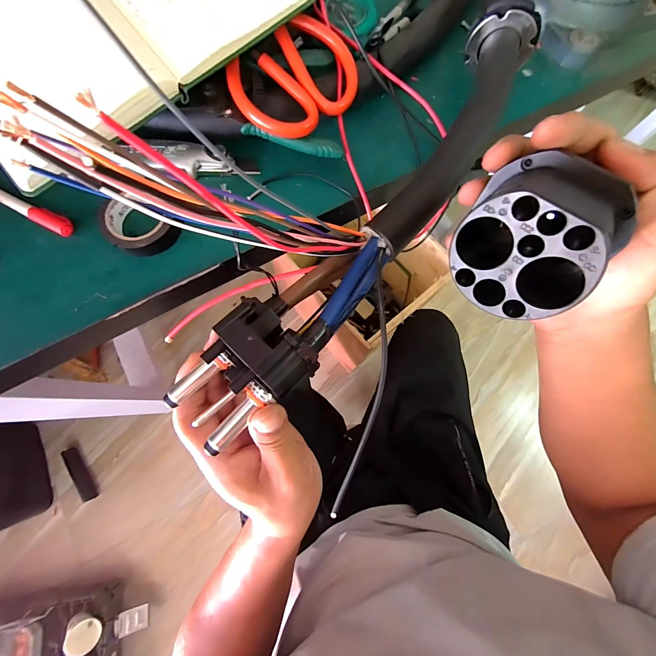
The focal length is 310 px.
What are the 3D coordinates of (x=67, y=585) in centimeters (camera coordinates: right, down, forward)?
(-73.9, 73.1, 88.3)

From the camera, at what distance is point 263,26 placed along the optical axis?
26.1 centimetres

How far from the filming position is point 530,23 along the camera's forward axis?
0.862ft

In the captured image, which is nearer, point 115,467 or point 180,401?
point 180,401

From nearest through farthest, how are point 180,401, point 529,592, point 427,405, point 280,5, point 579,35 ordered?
point 180,401 → point 529,592 → point 280,5 → point 579,35 → point 427,405

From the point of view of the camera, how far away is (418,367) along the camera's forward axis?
564mm

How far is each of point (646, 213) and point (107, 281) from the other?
14.85 inches

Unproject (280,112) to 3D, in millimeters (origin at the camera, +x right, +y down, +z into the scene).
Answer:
(-44, -202, 291)

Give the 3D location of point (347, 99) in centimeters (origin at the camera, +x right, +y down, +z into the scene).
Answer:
(1.9, -21.5, 29.3)

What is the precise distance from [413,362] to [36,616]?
45.68 inches

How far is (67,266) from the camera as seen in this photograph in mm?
285

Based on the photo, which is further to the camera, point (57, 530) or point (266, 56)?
point (57, 530)

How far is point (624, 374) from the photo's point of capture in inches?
8.54

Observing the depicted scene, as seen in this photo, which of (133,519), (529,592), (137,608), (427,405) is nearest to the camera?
(529,592)

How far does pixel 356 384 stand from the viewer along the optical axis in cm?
107.8

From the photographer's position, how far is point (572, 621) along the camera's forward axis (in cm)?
20.5

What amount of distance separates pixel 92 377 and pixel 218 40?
3.287ft

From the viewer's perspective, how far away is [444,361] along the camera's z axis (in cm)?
57.6

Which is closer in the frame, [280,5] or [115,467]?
[280,5]

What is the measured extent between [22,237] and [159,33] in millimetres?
214

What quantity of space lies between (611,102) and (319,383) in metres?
1.884

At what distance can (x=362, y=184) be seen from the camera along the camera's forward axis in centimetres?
30.4

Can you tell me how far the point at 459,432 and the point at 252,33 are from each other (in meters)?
0.533
